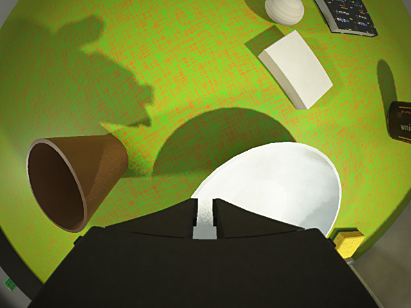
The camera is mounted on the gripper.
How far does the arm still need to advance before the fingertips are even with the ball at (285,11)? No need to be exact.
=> 48 millimeters forward.
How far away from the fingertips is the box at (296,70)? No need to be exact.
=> About 147 millimeters from the box at (296,70).
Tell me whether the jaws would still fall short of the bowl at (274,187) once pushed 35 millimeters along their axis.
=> yep
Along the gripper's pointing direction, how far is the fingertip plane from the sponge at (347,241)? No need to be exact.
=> Roughly 55 millimeters ahead of the tips.
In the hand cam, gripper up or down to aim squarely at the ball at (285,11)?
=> Shift up, then it points at the ball at (285,11).
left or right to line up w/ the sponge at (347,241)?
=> Right for the sponge at (347,241).
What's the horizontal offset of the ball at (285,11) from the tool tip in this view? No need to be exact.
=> I'd say 78 millimeters right.
